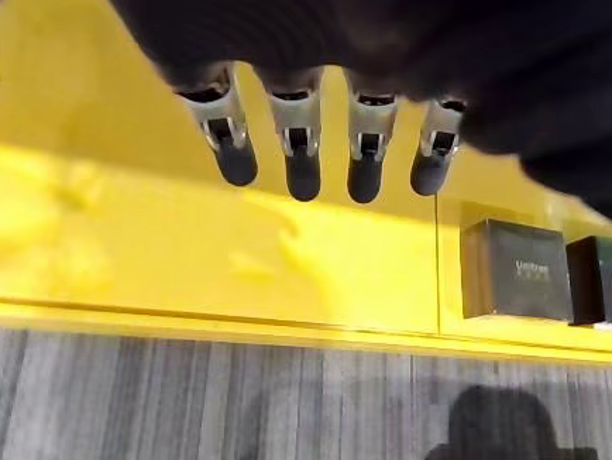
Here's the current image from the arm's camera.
Say the depth of the point at (416,443). [m] Leave out the unit. 0.616
So how far away from us is the point at (294,385) in this picture? [m] Leave out the unit. 0.613
closest to cam between the point at (14,337) and the point at (404,11)? point at (404,11)
Where along the depth axis is the point at (131,383), counting from the camera? [m] Leave out the unit. 0.572
